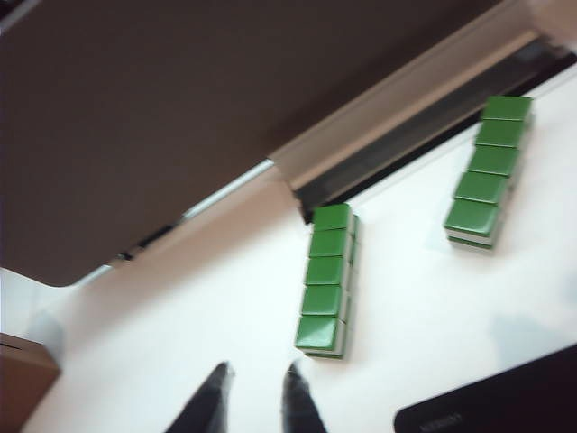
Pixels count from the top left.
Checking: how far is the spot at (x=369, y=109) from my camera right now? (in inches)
Maybe 21.5 in.
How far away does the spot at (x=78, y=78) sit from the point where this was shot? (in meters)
It's 0.416 m away.
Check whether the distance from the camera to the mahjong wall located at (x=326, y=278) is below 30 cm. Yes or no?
no
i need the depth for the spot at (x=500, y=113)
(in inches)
Approximately 17.1 in.
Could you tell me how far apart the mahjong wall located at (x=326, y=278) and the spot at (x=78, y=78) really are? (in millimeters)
roughly 325 mm
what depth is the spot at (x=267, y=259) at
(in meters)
About 0.544 m from the camera.
